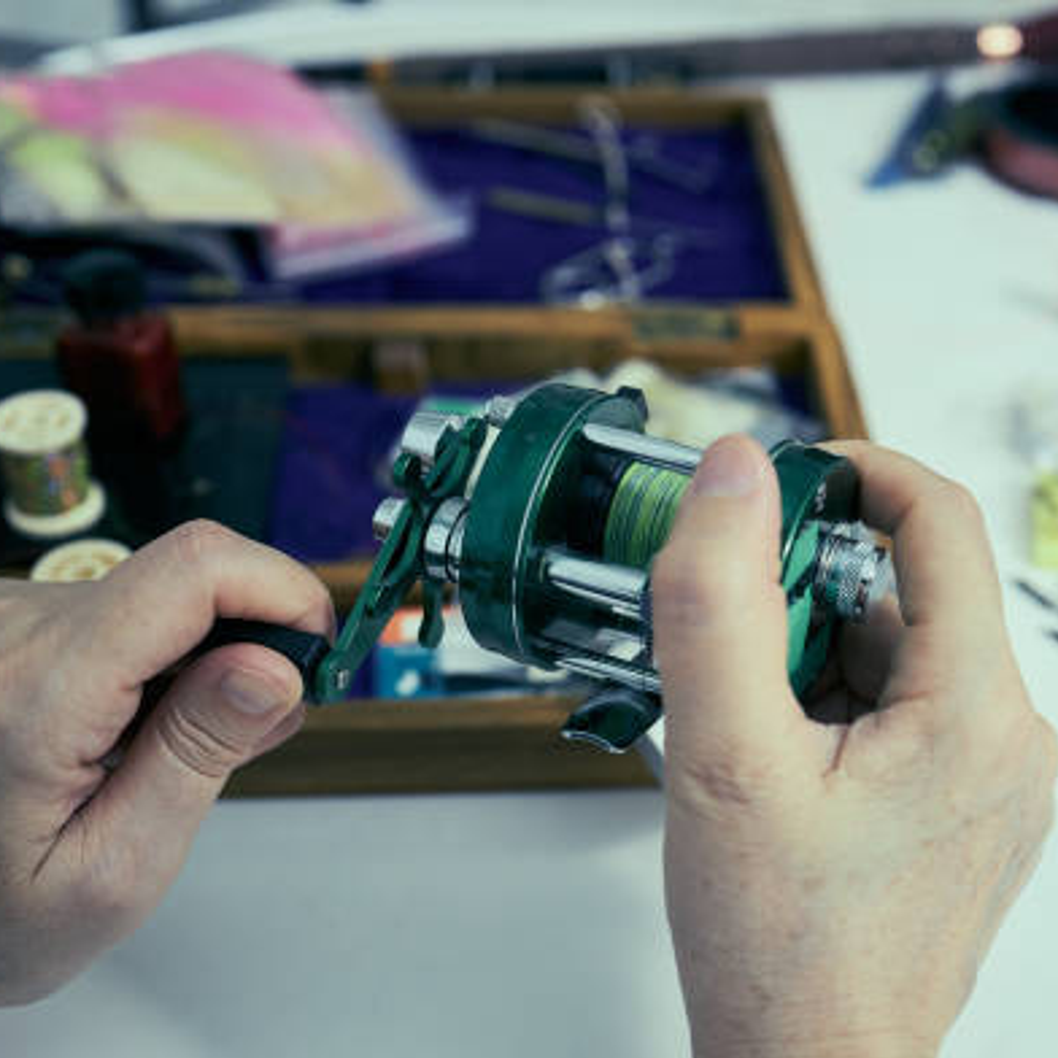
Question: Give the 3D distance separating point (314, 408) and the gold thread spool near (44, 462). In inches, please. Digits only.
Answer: 4.7

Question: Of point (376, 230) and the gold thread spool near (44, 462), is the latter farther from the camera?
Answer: no

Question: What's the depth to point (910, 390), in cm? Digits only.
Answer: 70.2

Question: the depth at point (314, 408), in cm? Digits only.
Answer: 69.0

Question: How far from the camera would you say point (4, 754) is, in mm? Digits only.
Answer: 444

